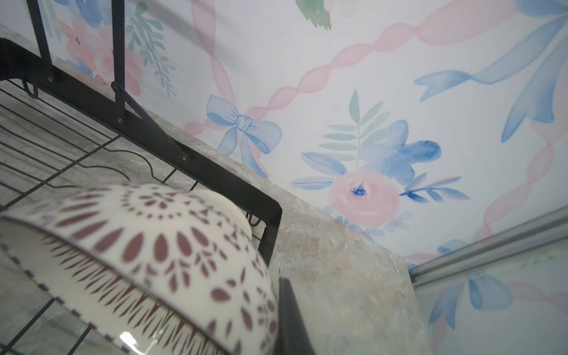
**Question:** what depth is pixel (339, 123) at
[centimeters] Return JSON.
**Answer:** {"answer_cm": 31.9}

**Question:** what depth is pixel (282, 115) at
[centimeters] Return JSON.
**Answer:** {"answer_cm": 33.5}

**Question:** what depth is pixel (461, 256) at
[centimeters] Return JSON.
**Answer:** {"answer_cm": 39.6}

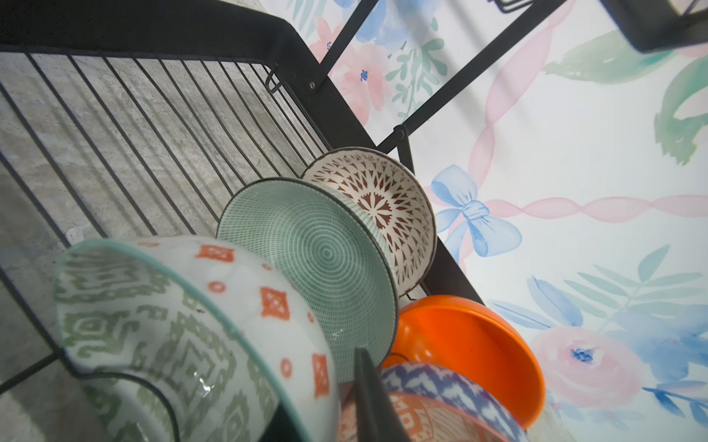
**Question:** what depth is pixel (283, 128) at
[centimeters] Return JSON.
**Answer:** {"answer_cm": 28.2}

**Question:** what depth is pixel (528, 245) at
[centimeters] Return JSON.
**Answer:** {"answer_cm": 33.6}

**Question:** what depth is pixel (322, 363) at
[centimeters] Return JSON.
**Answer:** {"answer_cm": 7.2}

